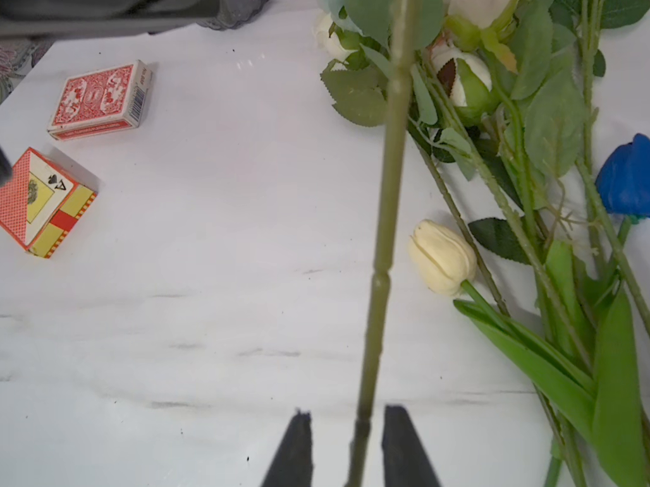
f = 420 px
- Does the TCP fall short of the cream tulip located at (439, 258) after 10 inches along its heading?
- No.
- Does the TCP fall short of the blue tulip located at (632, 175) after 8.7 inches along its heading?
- No.
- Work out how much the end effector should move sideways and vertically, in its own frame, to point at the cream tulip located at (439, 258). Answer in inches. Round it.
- Right: 2 inches, down: 2 inches.
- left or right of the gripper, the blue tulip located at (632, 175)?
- Right.
